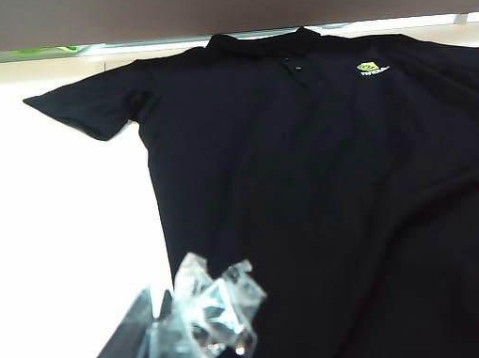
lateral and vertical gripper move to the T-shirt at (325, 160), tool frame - right 12.9 cm, then down 14.3 cm
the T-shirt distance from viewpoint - 41.2 cm
